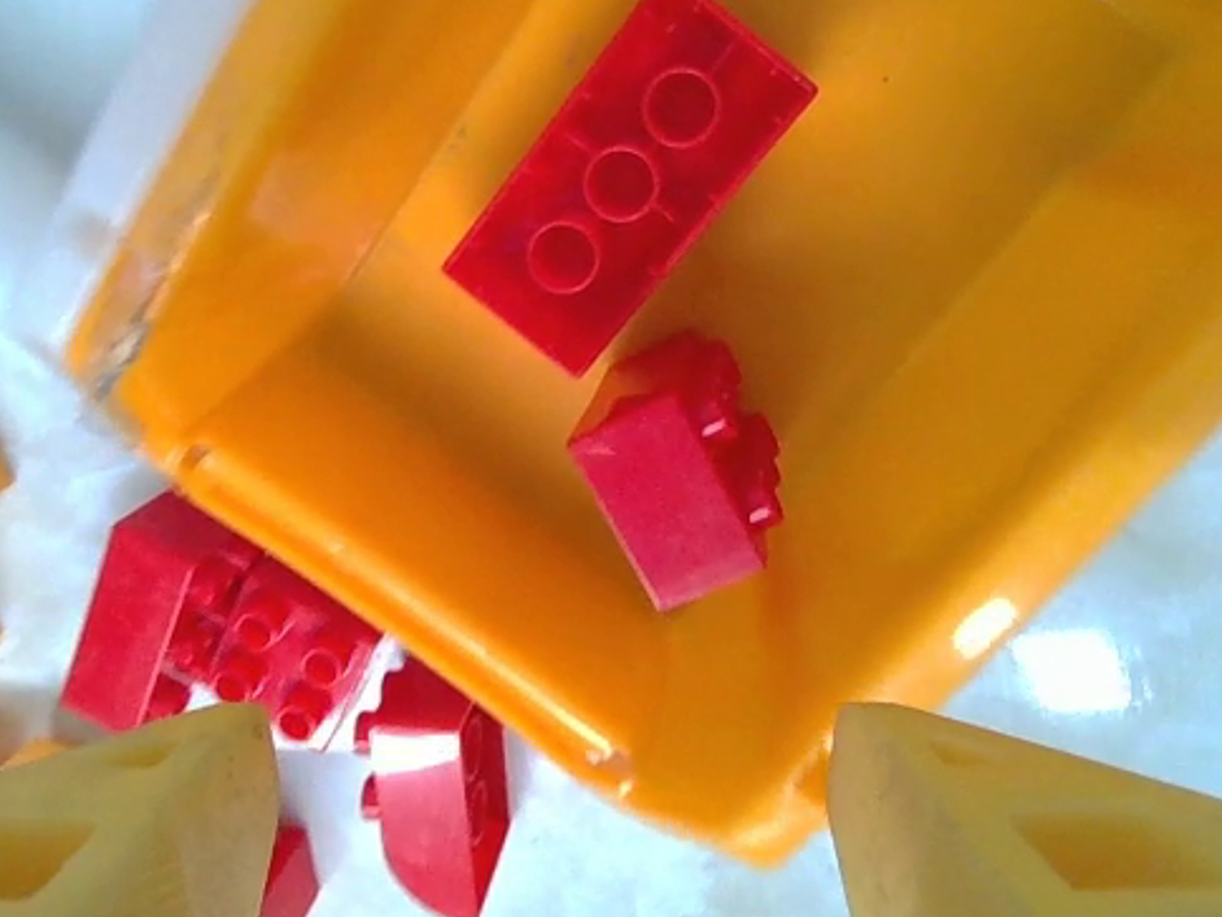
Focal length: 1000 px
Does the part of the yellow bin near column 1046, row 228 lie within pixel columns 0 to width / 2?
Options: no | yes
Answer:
no
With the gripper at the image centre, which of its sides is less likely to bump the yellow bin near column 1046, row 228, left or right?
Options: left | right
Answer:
left
